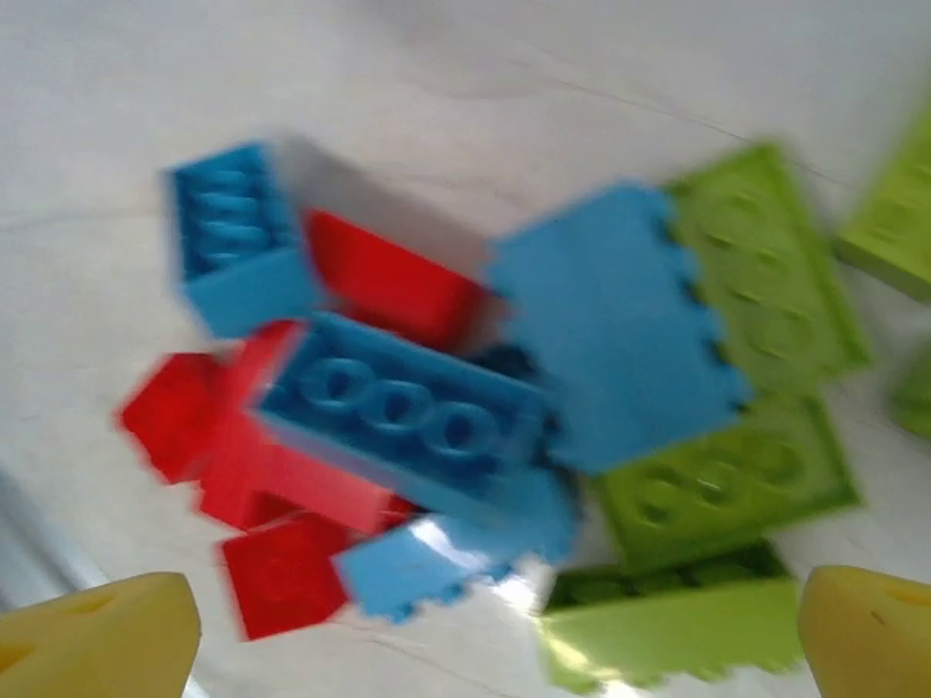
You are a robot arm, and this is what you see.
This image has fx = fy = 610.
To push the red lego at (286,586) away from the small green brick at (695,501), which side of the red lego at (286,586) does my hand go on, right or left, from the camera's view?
Right.
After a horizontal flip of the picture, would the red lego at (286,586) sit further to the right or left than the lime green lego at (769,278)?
Right.
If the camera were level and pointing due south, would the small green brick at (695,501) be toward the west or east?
West.
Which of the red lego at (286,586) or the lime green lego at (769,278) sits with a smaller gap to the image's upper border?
The lime green lego.
